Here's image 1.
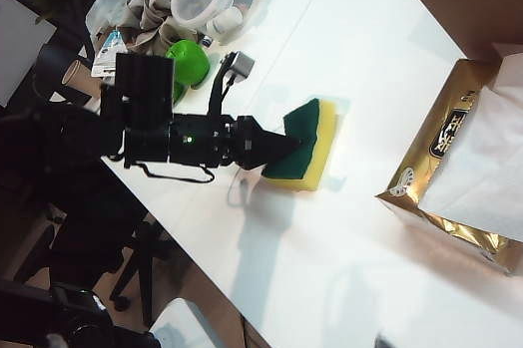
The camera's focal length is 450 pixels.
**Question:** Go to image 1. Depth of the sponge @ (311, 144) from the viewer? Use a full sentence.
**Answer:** From the look of it, the sponge @ (311, 144) is 50.8 cm from the camera.

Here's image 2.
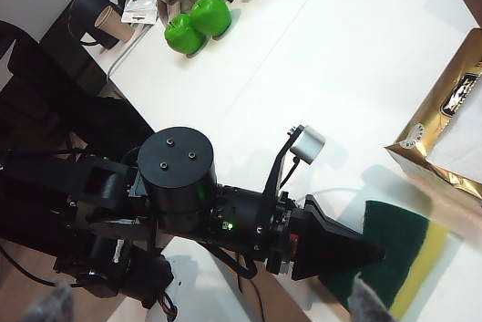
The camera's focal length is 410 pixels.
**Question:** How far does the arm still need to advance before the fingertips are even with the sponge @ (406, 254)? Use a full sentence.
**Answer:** The along-axis distance from the fingertips to the sponge @ (406, 254) works out to 17.6 cm.

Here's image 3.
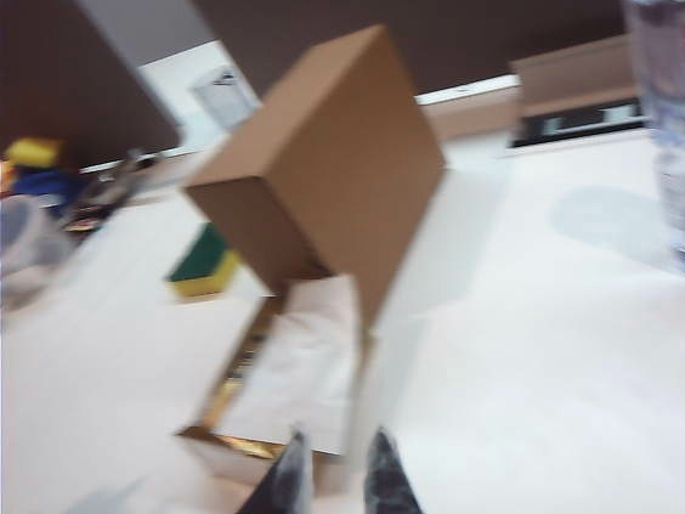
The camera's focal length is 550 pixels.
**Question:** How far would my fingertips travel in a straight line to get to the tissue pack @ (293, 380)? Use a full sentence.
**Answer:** Measured at the fingertips, my distance to the tissue pack @ (293, 380) is 31.0 cm.

